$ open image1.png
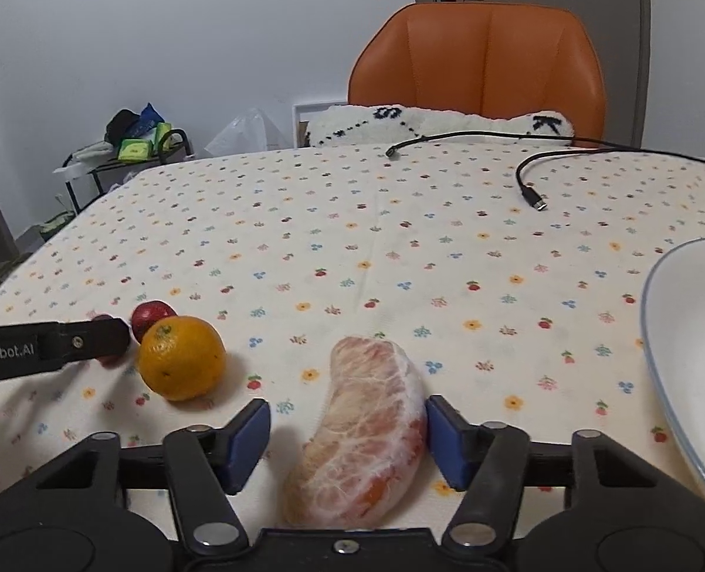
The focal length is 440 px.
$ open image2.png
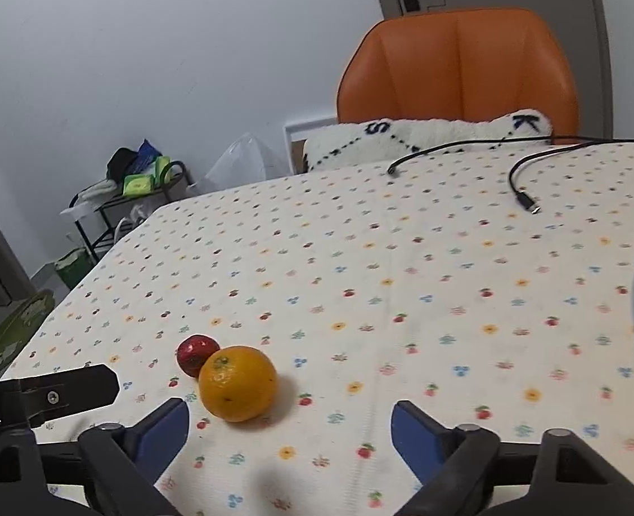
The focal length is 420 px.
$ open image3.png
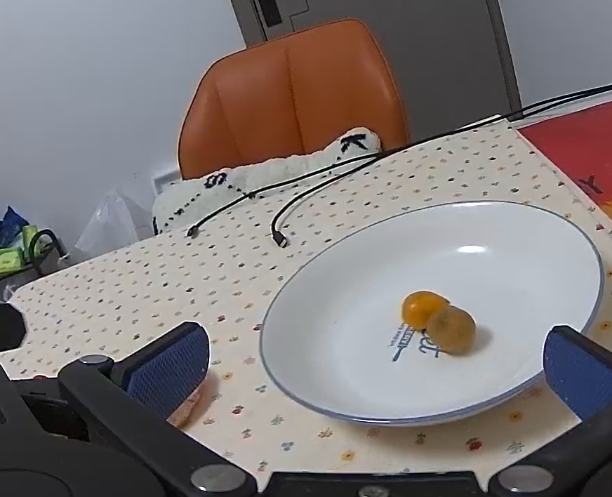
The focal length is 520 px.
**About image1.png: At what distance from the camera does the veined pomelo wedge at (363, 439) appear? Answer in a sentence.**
Seen from the camera, the veined pomelo wedge at (363, 439) lies at a depth of 0.120 m.

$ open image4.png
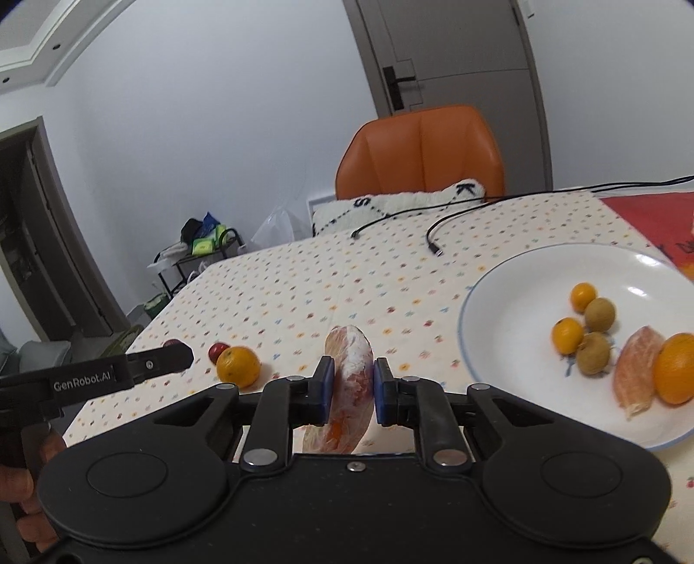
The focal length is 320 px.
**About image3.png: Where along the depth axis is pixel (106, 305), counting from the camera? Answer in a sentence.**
From where the picture was taken, pixel (106, 305) is about 0.534 m away.

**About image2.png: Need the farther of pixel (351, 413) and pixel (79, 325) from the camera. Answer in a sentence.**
Of the pair pixel (351, 413) and pixel (79, 325), the one farther out is pixel (79, 325).

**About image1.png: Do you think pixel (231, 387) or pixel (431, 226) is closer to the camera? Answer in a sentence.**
Between pixel (431, 226) and pixel (231, 387), the nearer to the camera turns out to be pixel (231, 387).

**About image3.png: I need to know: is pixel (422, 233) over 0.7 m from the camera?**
No.

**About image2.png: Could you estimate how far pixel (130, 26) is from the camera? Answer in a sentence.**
Looking through the camera, pixel (130, 26) is about 1.513 m away.

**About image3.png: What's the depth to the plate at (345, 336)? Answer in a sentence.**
In camera coordinates, the plate at (345, 336) has a depth of 0.341 m.

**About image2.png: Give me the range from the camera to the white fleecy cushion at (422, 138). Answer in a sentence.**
The estimated depth of the white fleecy cushion at (422, 138) from the camera is 0.708 m.

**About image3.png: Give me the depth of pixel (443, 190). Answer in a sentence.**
Pixel (443, 190) is at a depth of 0.494 m.

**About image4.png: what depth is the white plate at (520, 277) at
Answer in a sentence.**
In camera coordinates, the white plate at (520, 277) has a depth of 0.246 m.

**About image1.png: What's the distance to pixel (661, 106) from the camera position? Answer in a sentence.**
Pixel (661, 106) has a depth from the camera of 1.171 m.

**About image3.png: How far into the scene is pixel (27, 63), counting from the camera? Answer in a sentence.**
Pixel (27, 63) appears at a camera distance of 1.686 m.

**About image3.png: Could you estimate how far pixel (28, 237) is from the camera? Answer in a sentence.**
The depth of pixel (28, 237) is 1.832 m.

